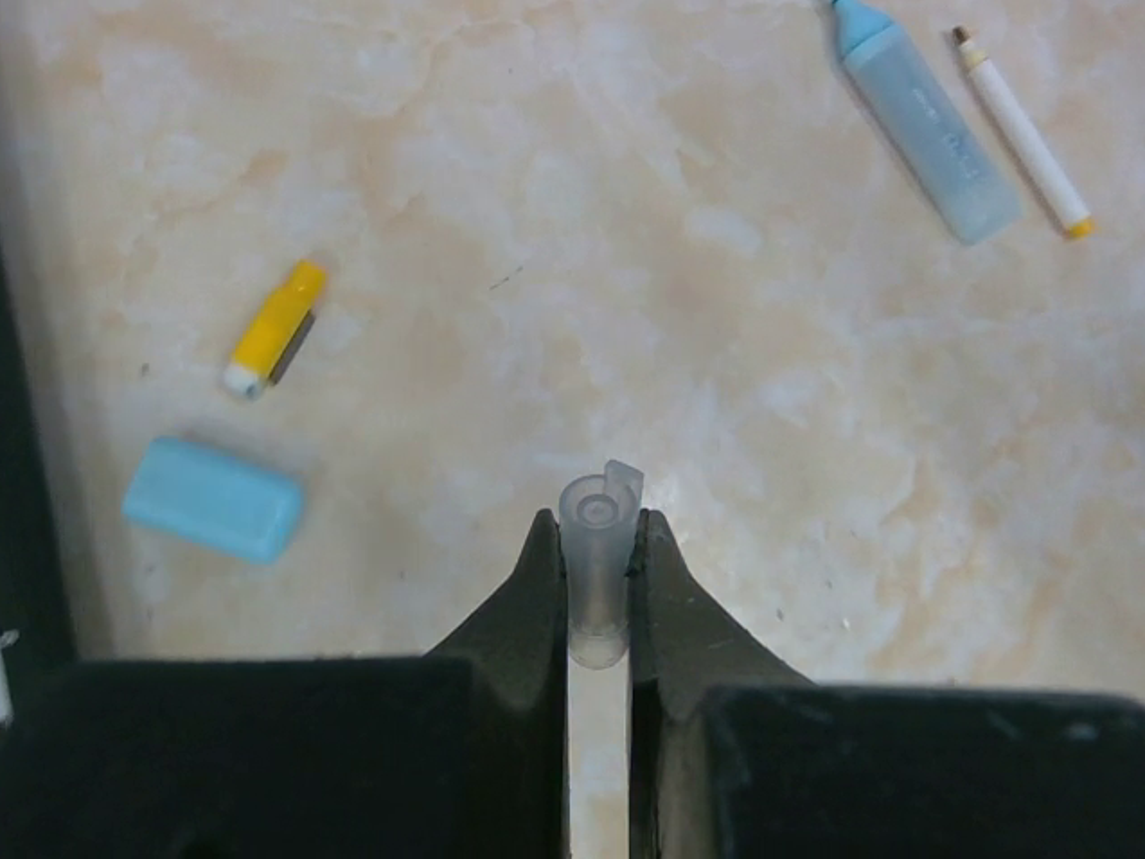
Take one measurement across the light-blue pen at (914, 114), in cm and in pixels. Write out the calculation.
True span: about 2.3 cm
Opposite edges: (888, 132), (946, 93)
Span in the image = sqrt((946 - 888)^2 + (132 - 93)^2) = 70 px
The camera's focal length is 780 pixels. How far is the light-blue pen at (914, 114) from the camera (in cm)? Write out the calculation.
Depth = focal length * true span / span in the image = 780 * 2.3 / 70 = 25.6 cm
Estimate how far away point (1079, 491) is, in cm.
26.9
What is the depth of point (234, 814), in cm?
3.3
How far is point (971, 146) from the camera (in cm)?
26.3
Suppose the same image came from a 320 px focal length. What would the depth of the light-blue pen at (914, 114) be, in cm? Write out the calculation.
Depth = focal length * true span / span in the image = 320 * 2.3 / 70 = 10.5 cm
